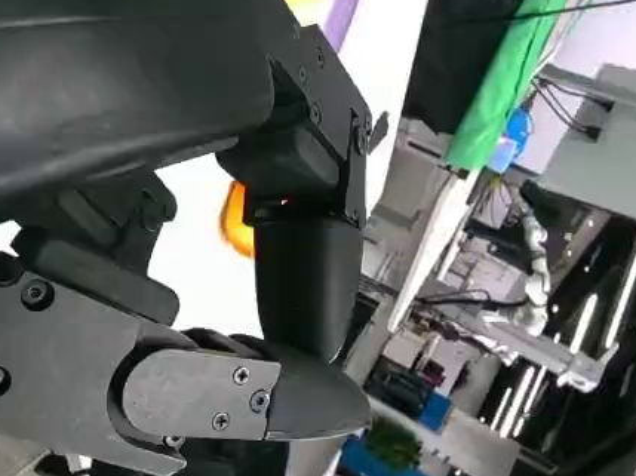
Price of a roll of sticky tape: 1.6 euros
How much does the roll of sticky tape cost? 1.6 euros
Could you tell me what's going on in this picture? A dark robotic hand with jointed fingers is seen up close over a white surface, with a cluttered workshop or lab tilted sideways in the background.
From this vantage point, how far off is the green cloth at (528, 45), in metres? 0.93
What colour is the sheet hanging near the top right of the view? Bright green
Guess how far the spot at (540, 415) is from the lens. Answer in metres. 4.87
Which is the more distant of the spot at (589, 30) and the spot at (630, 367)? spot at (630, 367)
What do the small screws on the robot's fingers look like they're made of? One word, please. Metal
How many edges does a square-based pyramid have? Eight edges
